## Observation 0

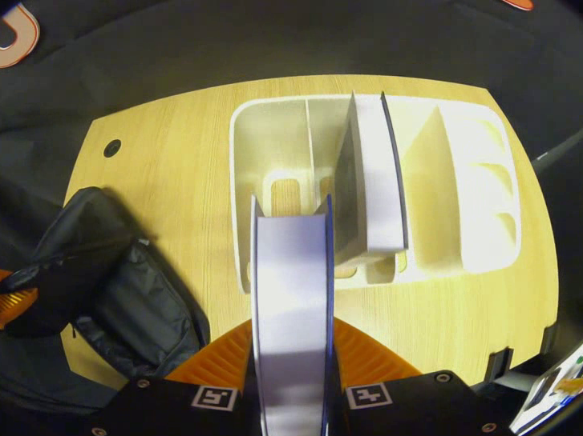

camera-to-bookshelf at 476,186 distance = 35 centimeters
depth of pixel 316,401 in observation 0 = 9 centimeters
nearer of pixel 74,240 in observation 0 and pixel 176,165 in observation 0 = Pixel 74,240 in observation 0
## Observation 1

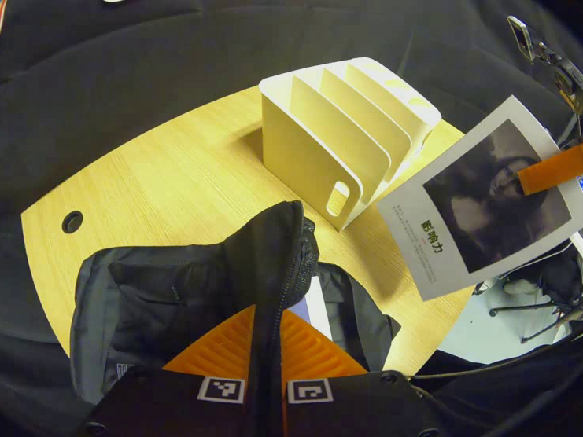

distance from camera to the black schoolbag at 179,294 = 29 centimeters
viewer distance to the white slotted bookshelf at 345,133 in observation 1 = 39 centimeters
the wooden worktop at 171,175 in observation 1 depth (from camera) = 46 centimeters
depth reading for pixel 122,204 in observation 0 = 45 centimeters
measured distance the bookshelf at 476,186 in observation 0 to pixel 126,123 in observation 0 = 79 centimeters
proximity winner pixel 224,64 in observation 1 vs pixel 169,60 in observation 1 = Pixel 169,60 in observation 1
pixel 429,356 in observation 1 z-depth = 33 centimeters
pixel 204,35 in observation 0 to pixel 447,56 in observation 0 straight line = 47 centimeters
